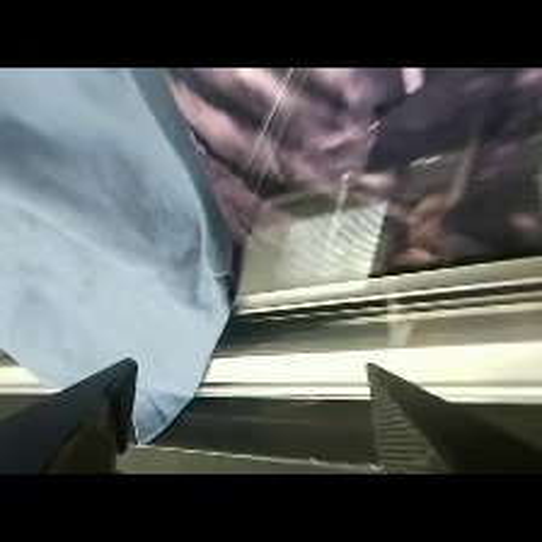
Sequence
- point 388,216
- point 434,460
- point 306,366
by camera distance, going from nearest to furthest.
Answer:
point 434,460, point 388,216, point 306,366

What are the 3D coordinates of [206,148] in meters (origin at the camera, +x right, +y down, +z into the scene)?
(-0.011, -0.056, 0.204)

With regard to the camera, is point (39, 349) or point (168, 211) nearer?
point (168, 211)

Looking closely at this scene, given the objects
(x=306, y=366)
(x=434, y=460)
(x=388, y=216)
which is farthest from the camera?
(x=306, y=366)

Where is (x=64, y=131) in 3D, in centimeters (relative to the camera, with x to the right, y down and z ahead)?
(-6.6, -6.6, 21.5)

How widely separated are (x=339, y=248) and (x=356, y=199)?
0.027 m

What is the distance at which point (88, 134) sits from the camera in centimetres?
21.3

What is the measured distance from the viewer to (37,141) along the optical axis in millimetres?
222

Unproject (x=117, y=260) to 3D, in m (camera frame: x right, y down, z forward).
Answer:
(-0.058, -0.020, 0.274)

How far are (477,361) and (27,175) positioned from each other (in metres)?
0.217

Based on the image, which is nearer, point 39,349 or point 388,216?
point 388,216

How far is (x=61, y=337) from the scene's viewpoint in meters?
0.359

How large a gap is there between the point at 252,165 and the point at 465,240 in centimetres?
8.2

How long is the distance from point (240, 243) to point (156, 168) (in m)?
0.048

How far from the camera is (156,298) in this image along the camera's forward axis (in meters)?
0.292

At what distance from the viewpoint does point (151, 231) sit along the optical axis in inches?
9.80

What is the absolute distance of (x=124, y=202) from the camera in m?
0.238

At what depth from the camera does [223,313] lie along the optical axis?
0.923ft

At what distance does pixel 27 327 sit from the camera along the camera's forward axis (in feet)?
1.195

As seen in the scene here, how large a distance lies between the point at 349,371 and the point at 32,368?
0.799ft

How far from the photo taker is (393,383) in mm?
175

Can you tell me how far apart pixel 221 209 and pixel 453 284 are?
0.320ft
